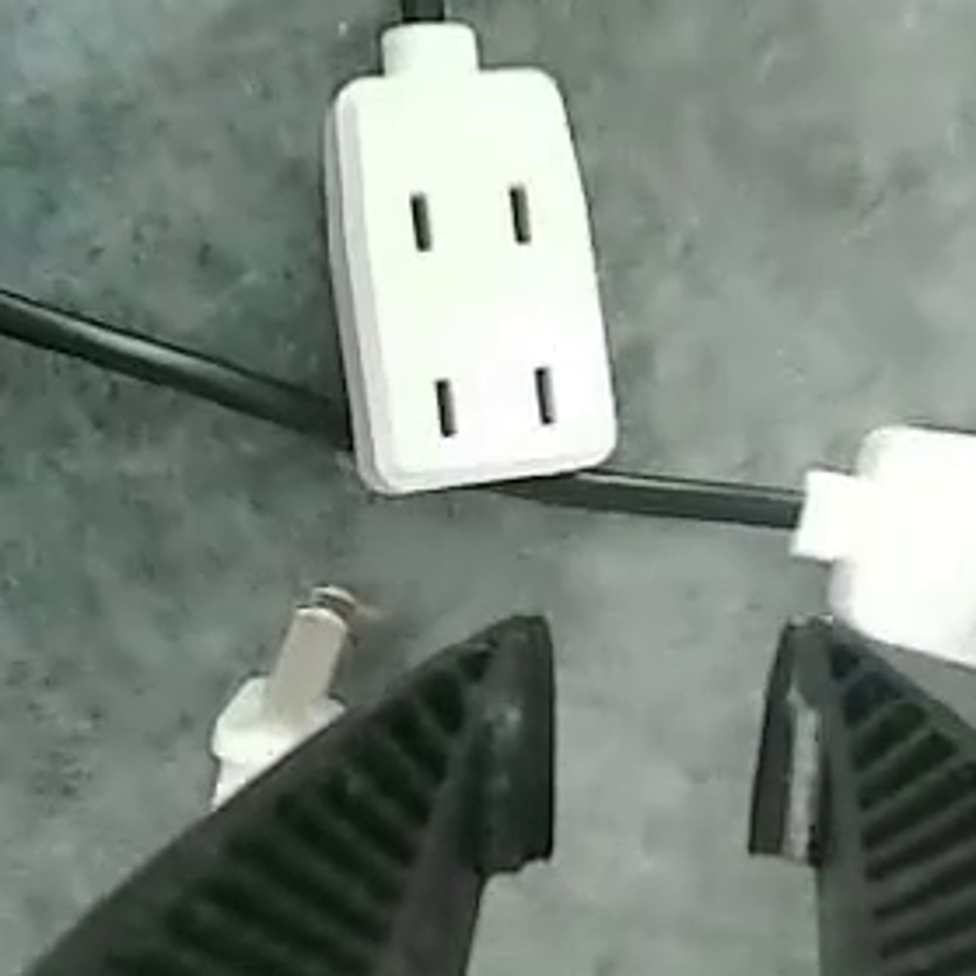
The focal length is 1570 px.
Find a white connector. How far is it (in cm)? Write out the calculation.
Location: (474, 348)
Edge pixels: (433, 25), (491, 480)
Size in pixels = √((491 − 433)² + (480 − 25)²) = 459 px
Physical size ≈ 5.7 cm
Distance from the camera = focal length × physical size / size in pixels = 1570 × 5.7 / 459 = 19.5 cm
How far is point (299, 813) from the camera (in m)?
0.105
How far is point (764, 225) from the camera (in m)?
0.213
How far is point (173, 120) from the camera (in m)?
0.200
